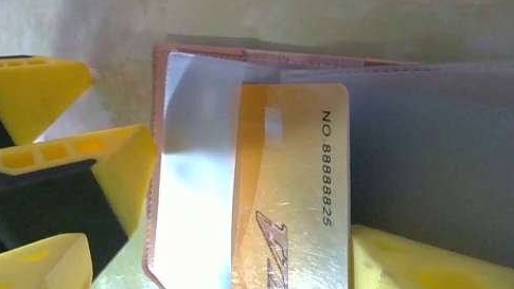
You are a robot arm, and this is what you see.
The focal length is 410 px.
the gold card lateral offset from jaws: Right 0.7 inches.
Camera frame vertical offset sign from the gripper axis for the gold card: Up.
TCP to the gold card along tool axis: 0.3 inches.
